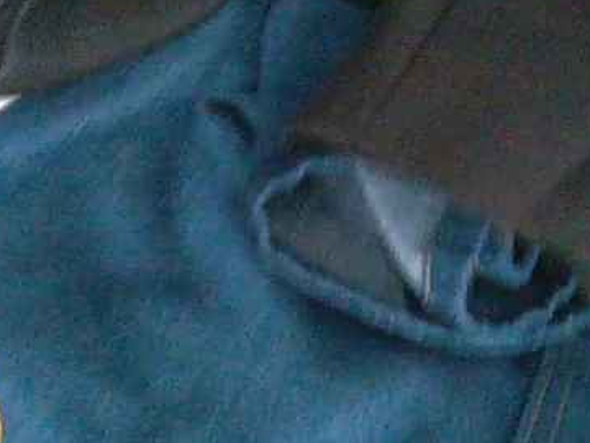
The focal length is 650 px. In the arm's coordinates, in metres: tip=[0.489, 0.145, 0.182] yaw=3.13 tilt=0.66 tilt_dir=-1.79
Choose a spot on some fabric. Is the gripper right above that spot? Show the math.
Fabric: pixel (212, 397)
Spot straight below the gripper: (267, 356)
Error right in the picture ≈ -0.014 m
Error up in the picture ≈ -0.011 m
Picture right, in the arm's axes = (cos(yaw), sin(yaw)) = (cos(3.13), sin(3.13)) = (-1.000, 0.012)
Picture up, in the arm's axes = (-sin(yaw), cos(yaw)) = (-0.012, -1.000)
Move = error right × picture right + error up × picture up = -0.014 × (-1.000, 0.012) + (-0.011) × (-0.012, -1.000) = (0.014, 0.011) m
Target = tip + move = (0.489, 0.145) + (0.014, 0.011) = (0.503, 0.156) m
Distance to move = √(0.014² + 0.011²) = 0.018 m
Lined up (within 0.02 m)? 0.018 < 0.02, so yes
